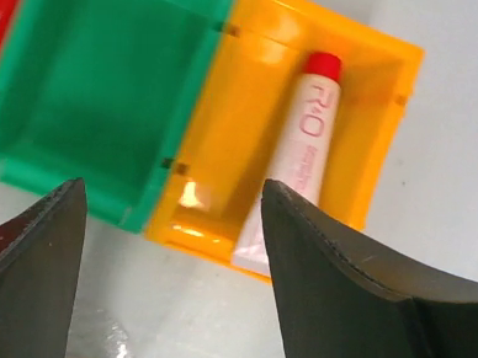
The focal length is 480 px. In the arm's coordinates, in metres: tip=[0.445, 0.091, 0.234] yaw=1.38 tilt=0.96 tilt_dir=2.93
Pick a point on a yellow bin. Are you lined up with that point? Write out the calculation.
Yellow bin: at (274, 28)
Where the gripper would land if lowered straight down: (169, 181)
Offset right in the image ~ 0.072 m
Offset up in the image ~ 0.102 m
Image right, in the arm's axes = (cos(yaw), sin(yaw)) = (cos(1.38), sin(1.38)) = (0.190, 0.982)
Image up, in the arm's axes = (-sin(yaw), cos(yaw)) = (-0.982, 0.190)
Move = offset right * image right + offset up * image up = 0.072 * (0.190, 0.982) + 0.102 * (-0.982, 0.190) = (-0.086, 0.090) m
Target = tip + move = (0.445, 0.091) + (-0.086, 0.090) = (0.359, 0.181) m
Distance to move = sqrt((-0.086)**2 + 0.090**2) = 0.124 m
Lined up (within 0.02 m)? 0.124 >= 0.02, so no
